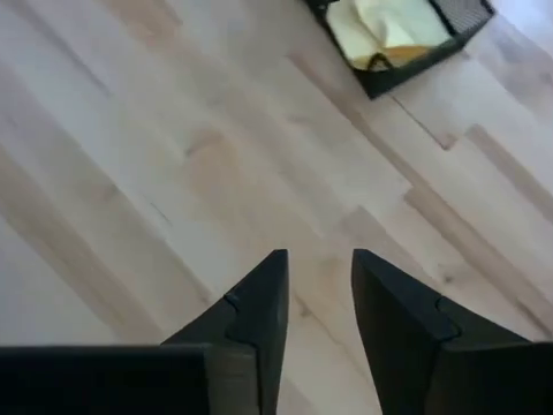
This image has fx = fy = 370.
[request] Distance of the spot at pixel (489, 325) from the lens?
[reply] 6.2 centimetres.
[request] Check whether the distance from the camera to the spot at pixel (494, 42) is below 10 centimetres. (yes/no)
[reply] No.
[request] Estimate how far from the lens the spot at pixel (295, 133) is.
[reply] 30.9 centimetres.
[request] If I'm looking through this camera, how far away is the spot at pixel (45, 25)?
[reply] 31.4 centimetres.
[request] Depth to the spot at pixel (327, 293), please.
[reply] 28.8 centimetres.
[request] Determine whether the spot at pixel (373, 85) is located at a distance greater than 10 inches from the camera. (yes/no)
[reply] Yes.
